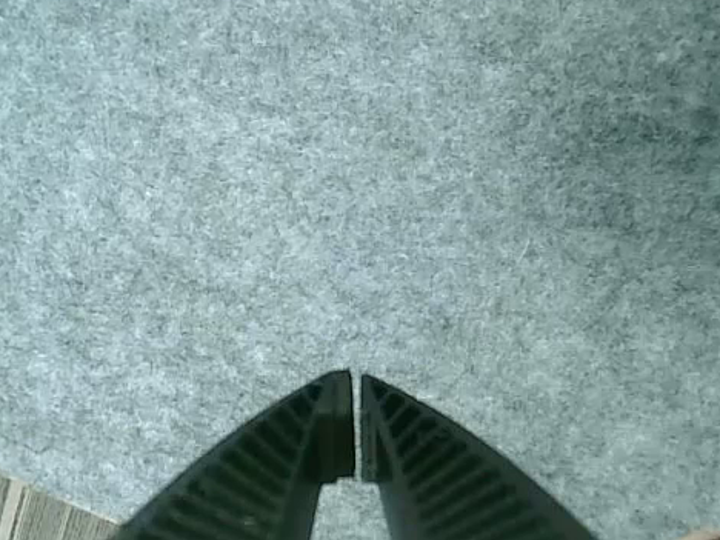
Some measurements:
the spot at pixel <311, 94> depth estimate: 8.3 inches
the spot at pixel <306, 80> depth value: 8.3 inches
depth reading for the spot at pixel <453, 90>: 8.0 inches
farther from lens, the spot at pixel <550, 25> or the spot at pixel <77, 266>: the spot at pixel <77, 266>
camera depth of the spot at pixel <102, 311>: 9.5 inches
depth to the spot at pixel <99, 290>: 9.4 inches
